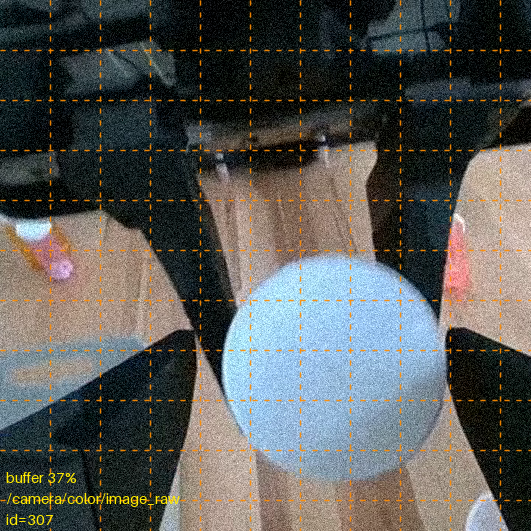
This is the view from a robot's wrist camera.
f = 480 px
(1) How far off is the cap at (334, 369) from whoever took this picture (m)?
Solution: It's about 0.096m away.
